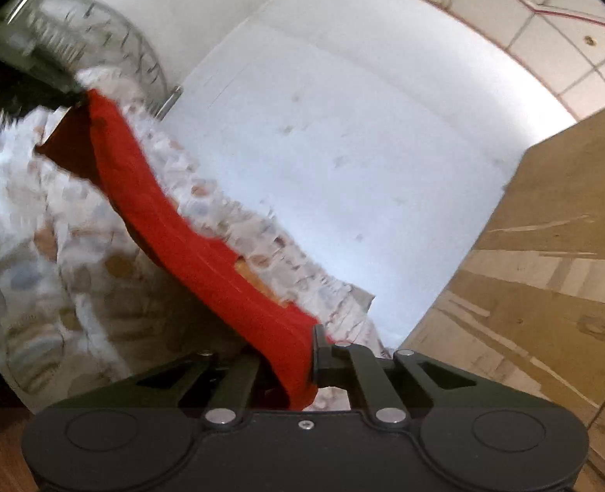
Where along the depth axis is the point at column 395, row 170, counting from the camera? Reply in plain English. Relative to the camera, the point at column 395, row 170 sits at a depth of 1.66 meters.
Estimate how far from the lens the point at column 537, row 160 is. Reply in plain English. The range from the camera to the point at column 537, row 160 is 1.28 meters.
Tell me the distance from the viewpoint to the point at column 289, row 280. Reply in plain English. The camera is separated from the point at column 289, row 280 by 0.79 meters.
How far does the point at column 213, row 47 lie from the point of view of this shot? Reply in plain English. The estimated depth of the point at column 213, row 47 from the camera is 1.81 meters.
The point at column 395, row 170 from the point at column 484, row 75, distance? Reply in plain English. Going straight from the point at column 395, row 170 to the point at column 484, row 75 covers 1.16 meters.
Compute the depth of the point at column 484, row 75 in camera coordinates. Reply in plain English. The z-distance from the camera to the point at column 484, row 75 is 1.59 meters.
the camera and the point at column 221, row 428 more than 0.1 meters apart? No.
